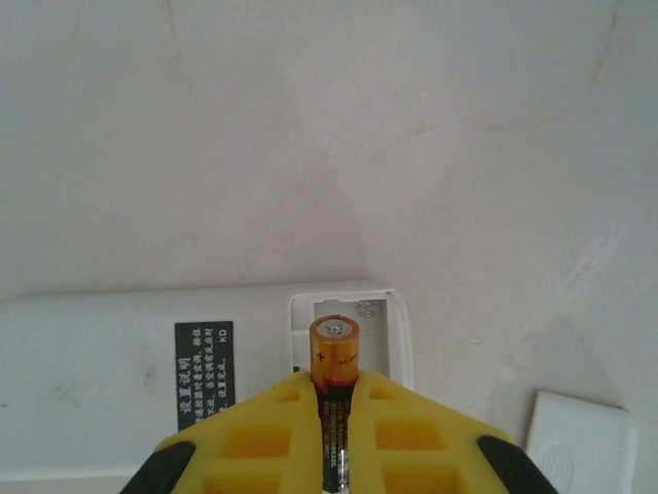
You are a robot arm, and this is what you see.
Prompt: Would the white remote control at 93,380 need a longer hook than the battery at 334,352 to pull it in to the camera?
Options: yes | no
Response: yes

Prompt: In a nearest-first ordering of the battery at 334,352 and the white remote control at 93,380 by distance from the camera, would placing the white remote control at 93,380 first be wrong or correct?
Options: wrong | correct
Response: wrong

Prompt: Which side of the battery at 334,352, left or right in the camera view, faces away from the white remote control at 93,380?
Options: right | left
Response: right

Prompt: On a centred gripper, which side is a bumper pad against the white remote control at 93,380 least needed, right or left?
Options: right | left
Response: right

